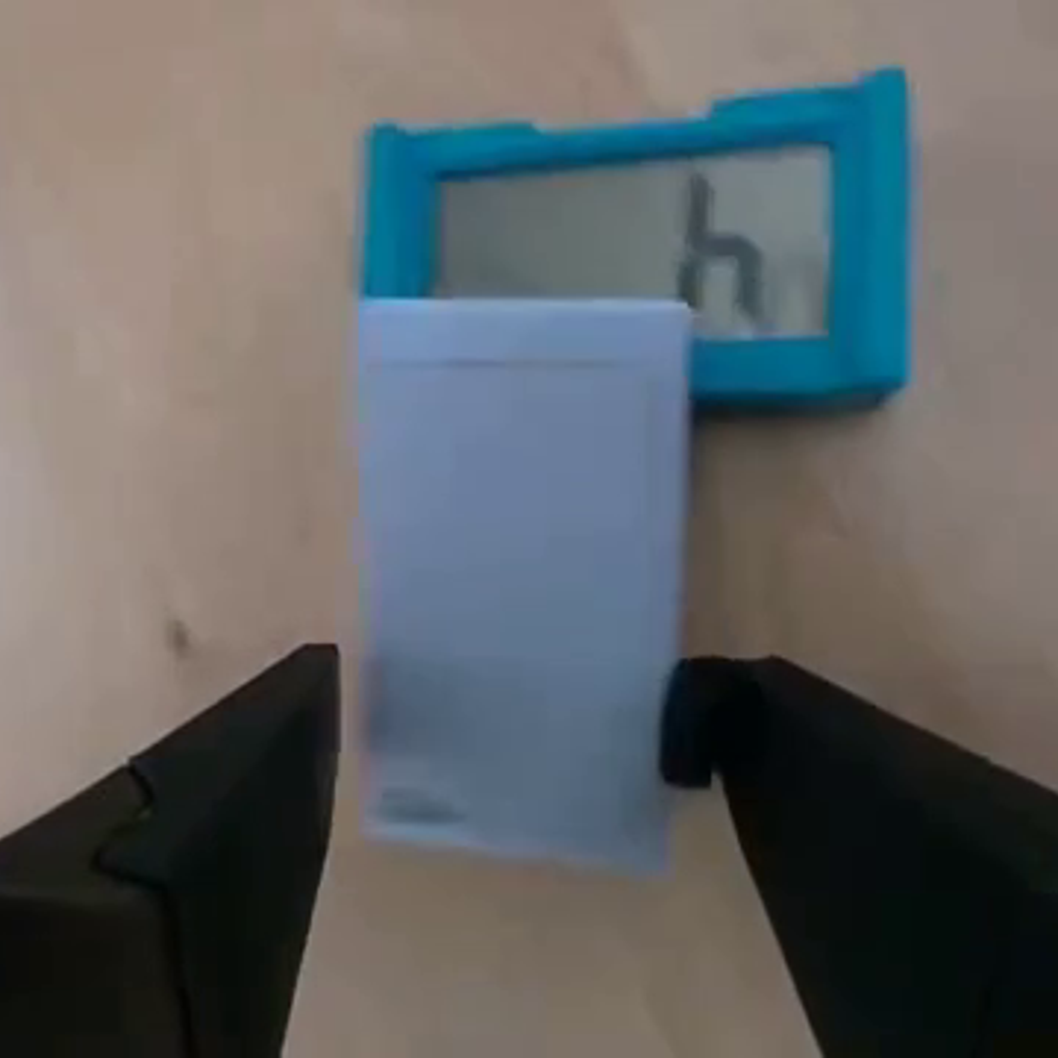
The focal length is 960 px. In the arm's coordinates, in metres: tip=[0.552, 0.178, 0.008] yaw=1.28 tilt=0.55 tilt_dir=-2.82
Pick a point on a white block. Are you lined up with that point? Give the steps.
White block: at (518, 574)
Spot straight below the gripper: (540, 683)
Gap right in the picture ≈ -0.001 m
Gap up in the picture ≈ 0.012 m
Picture right, in the arm's axes = (cos(yaw), sin(yaw)) = (cos(1.28), sin(1.28)) = (0.287, 0.958)
Picture up, in the arm's axes = (-sin(yaw), cos(yaw)) = (-0.958, 0.287)
Move = gap right * picture right + gap up * picture up = -0.001 * (0.287, 0.958) + 0.012 * (-0.958, 0.287) = (-0.012, 0.002) m
New position = tip + move = (0.552, 0.178) + (-0.012, 0.002) = (0.540, 0.180) m
Distance to move = sqrt((-0.012)^2 + 0.002^2) = 0.012 m
Lined up (within 0.02 m)? 0.012 < 0.02, so yes
